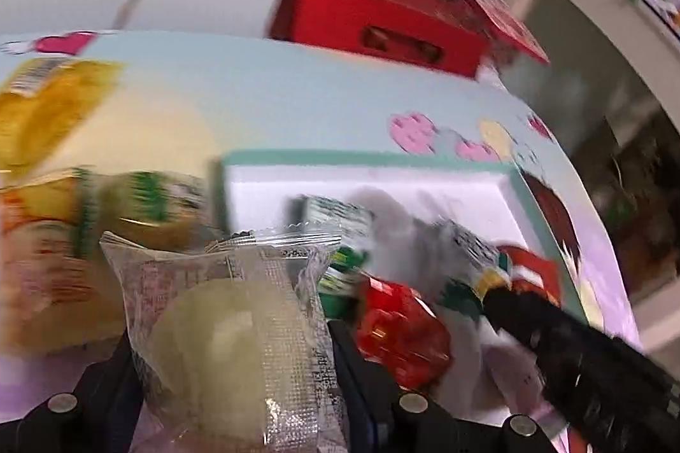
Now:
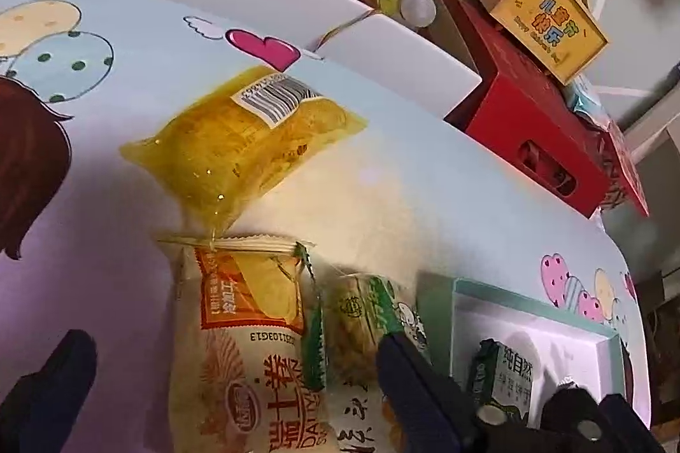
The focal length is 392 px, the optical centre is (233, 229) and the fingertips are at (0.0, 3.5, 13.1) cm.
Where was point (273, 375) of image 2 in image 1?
[44, 254]
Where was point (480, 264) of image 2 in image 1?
[295, 140]
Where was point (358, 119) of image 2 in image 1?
[118, 65]
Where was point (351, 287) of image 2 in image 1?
[114, 182]
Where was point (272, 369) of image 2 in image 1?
[43, 250]
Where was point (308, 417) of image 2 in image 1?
[72, 276]
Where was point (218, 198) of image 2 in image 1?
[9, 160]
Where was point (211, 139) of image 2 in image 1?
out of view
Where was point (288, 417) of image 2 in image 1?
[56, 280]
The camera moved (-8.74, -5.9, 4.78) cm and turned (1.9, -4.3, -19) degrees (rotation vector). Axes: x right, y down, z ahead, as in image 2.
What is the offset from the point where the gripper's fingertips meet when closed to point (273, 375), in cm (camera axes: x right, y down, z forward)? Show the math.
Match in image 1: (44, 254)
Lens distortion: too large to triangulate
Depth ≈ 12.3 cm
Right of the camera ≈ 1.3 cm
Down from the camera ≈ 4.8 cm
From the fingertips = (right, down, depth) - fingertips = (1.3, 4.8, 12.3) - (0.0, 3.5, 13.1) = (1.3, 1.3, -0.8) cm
Between the fingers? maybe
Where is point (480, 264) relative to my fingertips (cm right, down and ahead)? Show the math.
Match in image 1: (295, 140)
Lens distortion: too large to triangulate
Depth ≈ 23.5 cm
Right of the camera ≈ 17.3 cm
Down from the camera ≈ 2.4 cm
From the fingertips = (right, down, depth) - fingertips = (17.3, 2.4, 23.5) - (0.0, 3.5, 13.1) = (17.3, -1.1, 10.4) cm
Between the fingers? no
